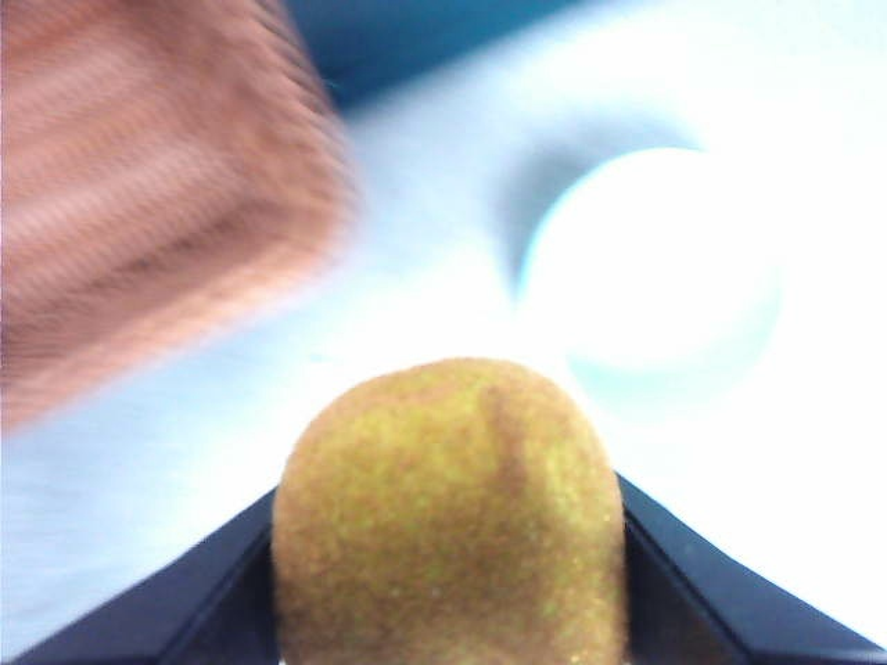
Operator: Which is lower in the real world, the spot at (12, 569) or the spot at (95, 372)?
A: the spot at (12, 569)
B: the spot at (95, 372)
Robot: A
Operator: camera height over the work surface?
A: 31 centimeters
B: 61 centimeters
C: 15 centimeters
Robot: A
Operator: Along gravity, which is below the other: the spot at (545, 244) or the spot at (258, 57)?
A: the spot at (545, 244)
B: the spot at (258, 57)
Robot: A
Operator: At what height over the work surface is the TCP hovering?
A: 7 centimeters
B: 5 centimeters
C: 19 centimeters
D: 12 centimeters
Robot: C
